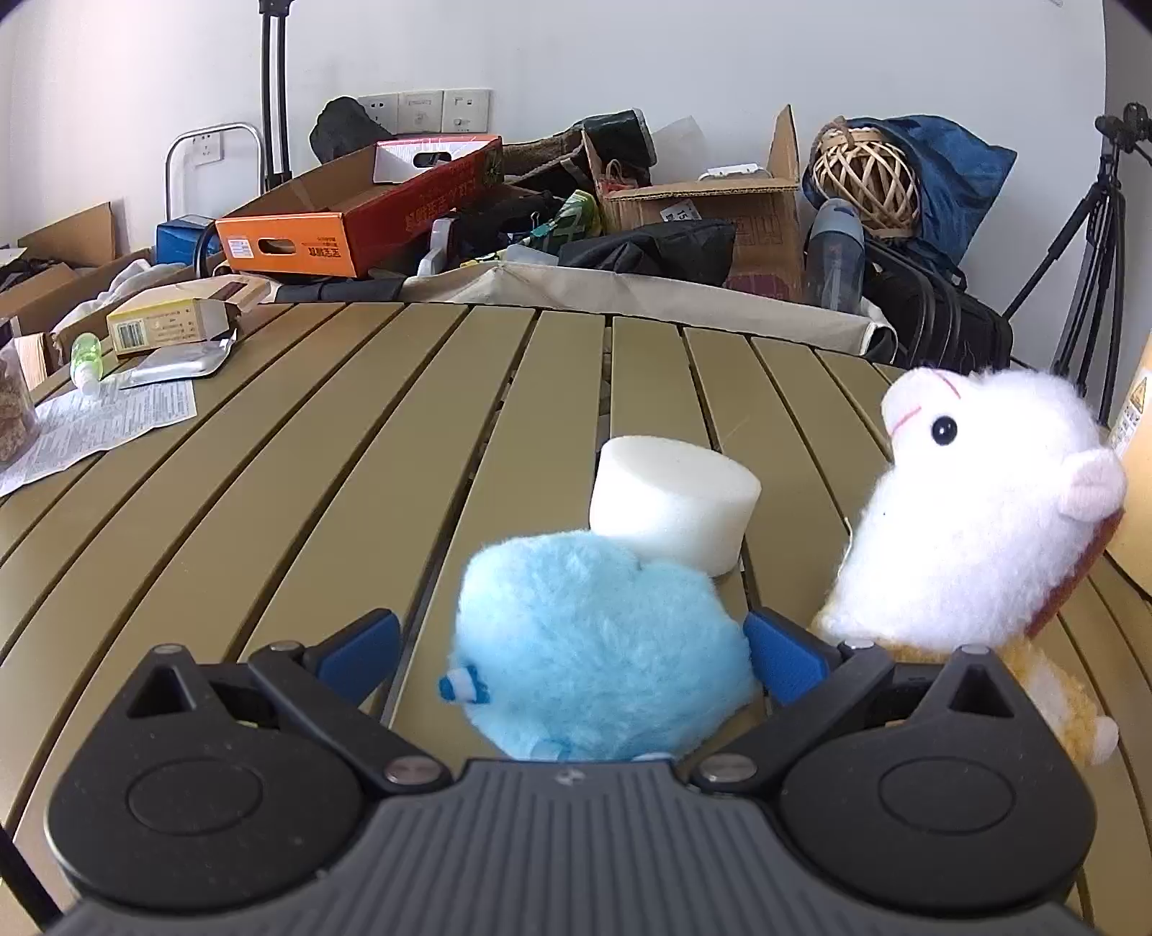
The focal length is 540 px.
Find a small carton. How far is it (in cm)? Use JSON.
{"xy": [757, 274], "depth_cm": 55.1}
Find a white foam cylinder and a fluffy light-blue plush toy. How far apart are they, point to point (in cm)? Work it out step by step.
White foam cylinder: pixel (677, 502), depth ≈ 17.2 cm
Fluffy light-blue plush toy: pixel (649, 677), depth ≈ 12.2 cm
Gap across the image ≈ 4.3 cm
Depth gap = 17.2 - 12.2 = 5.0 cm
Straight-line distance = √(gap across the image² + depth gap²) = √(4.3² + 5.0²) = 6.6 cm
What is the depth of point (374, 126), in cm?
75.6
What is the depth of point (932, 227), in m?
0.655
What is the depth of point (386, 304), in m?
0.448
